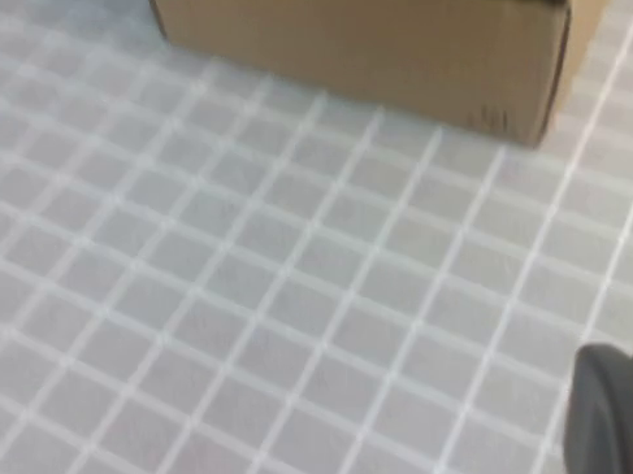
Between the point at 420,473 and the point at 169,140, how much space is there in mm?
308

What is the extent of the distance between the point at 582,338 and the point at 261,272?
0.21 metres

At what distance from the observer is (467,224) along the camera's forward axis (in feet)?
1.74

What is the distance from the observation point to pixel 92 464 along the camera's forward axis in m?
0.46

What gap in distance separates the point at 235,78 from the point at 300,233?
0.517 feet

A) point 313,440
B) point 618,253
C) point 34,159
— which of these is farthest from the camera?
point 34,159

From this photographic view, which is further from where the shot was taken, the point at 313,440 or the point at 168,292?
the point at 168,292

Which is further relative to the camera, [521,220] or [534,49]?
[521,220]

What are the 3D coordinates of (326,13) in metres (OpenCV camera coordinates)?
(0.007, -0.151, 0.535)

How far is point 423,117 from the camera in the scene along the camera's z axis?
0.58 metres

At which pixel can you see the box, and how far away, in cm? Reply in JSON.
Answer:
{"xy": [376, 25], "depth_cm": 52.3}

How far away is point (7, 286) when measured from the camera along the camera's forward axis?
53.1 centimetres

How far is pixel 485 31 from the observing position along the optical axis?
1.596 ft

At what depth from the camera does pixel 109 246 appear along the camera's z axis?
54.4 centimetres

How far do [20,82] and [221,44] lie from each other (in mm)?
167

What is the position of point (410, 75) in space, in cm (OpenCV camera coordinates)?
(6.5, -11.3, 54.9)

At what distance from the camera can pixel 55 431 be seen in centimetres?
47.1

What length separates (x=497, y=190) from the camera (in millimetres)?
544
